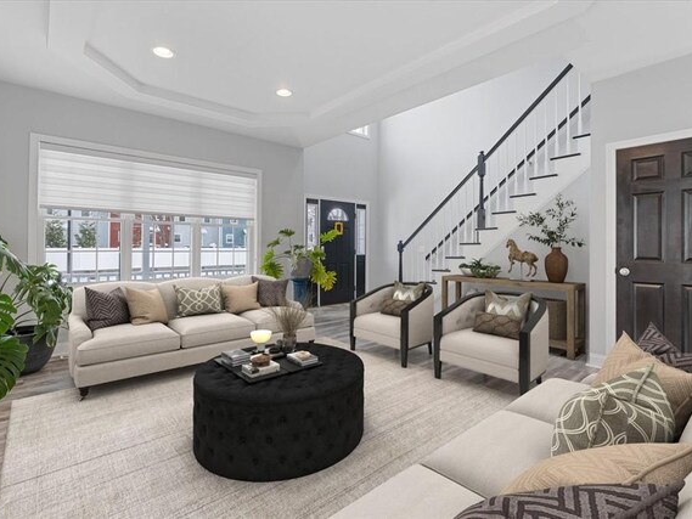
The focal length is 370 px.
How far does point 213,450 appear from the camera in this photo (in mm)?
2001

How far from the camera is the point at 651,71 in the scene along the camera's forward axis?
3351mm

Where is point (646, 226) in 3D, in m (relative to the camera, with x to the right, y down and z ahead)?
(2.67, -0.29, 3.40)

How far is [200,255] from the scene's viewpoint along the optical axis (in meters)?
5.16

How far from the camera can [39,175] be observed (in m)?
3.92

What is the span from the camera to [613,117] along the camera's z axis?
358 centimetres

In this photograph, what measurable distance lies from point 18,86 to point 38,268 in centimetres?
202

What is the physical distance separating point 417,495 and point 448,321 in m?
2.38

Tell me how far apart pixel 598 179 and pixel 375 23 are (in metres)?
2.59

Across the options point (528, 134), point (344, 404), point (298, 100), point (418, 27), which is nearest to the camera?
point (344, 404)

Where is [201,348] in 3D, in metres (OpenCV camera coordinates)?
(-1.37, 0.84, 3.47)

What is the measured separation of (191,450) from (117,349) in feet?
4.31

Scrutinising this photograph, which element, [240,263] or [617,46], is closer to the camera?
[617,46]

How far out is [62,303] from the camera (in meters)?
3.25

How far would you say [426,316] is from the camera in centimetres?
395

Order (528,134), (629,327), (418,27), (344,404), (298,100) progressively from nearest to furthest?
(344,404), (418,27), (629,327), (298,100), (528,134)

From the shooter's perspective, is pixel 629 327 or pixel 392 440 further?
pixel 629 327

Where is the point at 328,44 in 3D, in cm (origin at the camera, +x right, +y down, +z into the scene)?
(-15, -181, 312)

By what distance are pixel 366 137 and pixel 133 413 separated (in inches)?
263

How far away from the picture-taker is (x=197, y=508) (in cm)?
174

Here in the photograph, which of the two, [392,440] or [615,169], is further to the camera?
[615,169]

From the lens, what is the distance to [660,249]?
10.9 feet

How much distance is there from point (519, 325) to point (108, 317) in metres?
3.68
